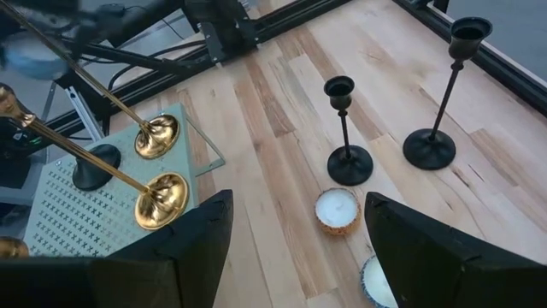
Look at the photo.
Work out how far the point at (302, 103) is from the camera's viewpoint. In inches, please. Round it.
21 in
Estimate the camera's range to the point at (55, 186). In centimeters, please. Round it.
37 cm
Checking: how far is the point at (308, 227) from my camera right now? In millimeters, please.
396 mm
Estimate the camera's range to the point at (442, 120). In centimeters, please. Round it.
42 cm
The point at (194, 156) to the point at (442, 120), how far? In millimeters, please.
433 mm
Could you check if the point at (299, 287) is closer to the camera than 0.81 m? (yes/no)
yes
